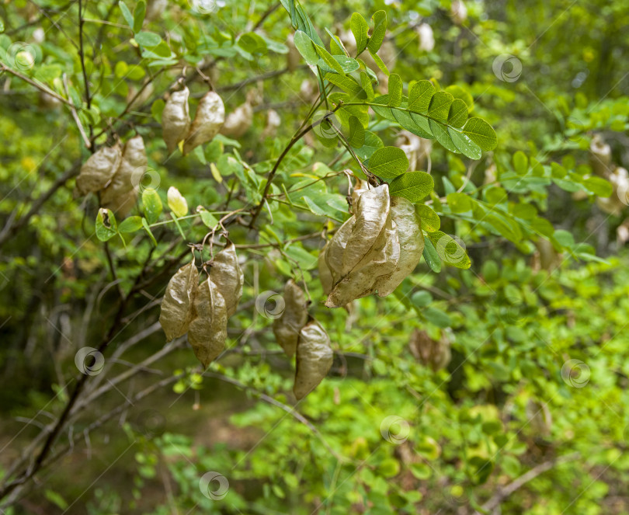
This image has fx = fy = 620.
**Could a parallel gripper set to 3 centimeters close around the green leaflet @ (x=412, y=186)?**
Yes

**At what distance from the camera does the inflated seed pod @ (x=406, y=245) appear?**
32.6 centimeters

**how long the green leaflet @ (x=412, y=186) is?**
2.5 centimeters

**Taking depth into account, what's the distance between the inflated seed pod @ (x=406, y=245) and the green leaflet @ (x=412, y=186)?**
3.4 centimeters

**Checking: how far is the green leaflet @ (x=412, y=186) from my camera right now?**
33.5 centimeters

